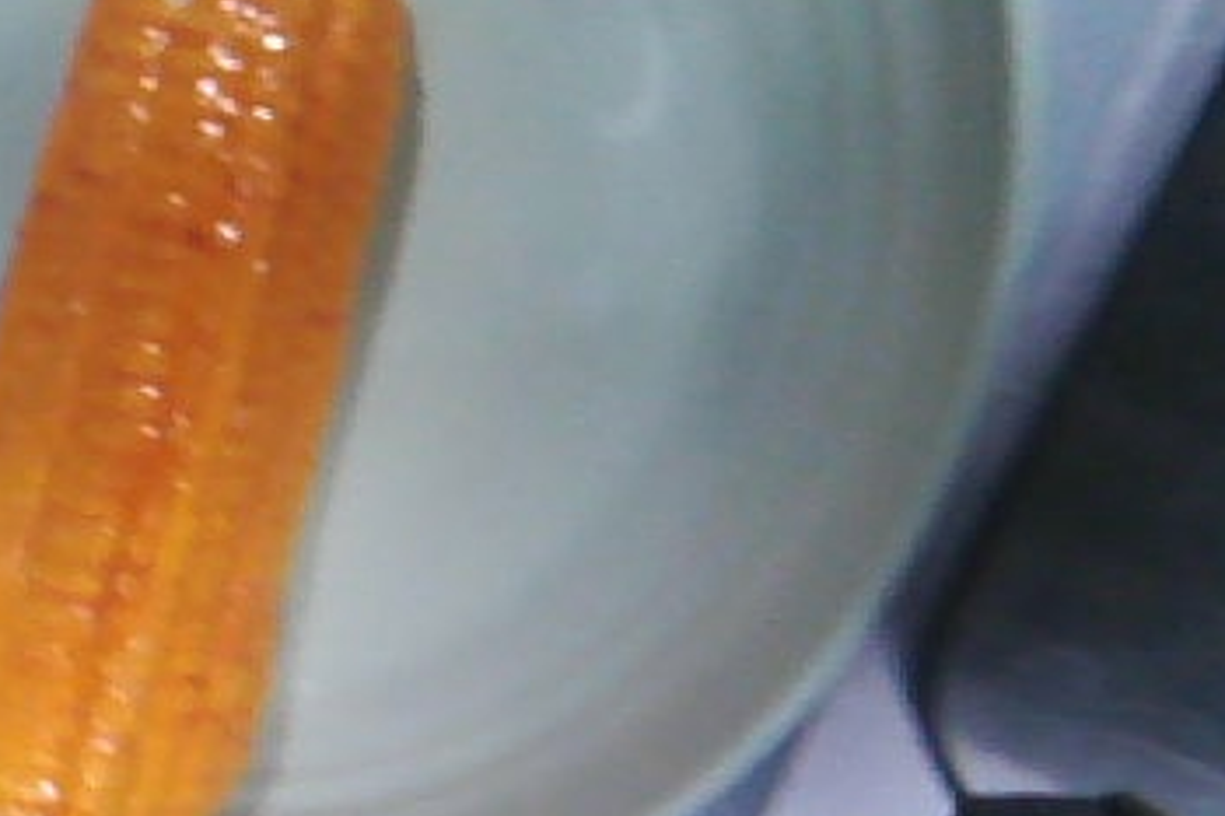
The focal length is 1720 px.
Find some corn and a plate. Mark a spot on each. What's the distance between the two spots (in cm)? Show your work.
Corn: at (89, 649), depth ~ 19.1 cm
Plate: at (670, 369), depth ~ 21.8 cm
Difference in the image plane ~ 7.5 cm
Depth difference = 21.8 - 19.1 = 2.7 cm
Straight-line distance = sqrt(difference in the image plane**2 + depth difference**2) = sqrt(7.5**2 + 2.7**2) = 8.0 cm
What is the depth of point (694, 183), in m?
0.22
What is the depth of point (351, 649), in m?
0.23
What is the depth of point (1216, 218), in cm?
17.6
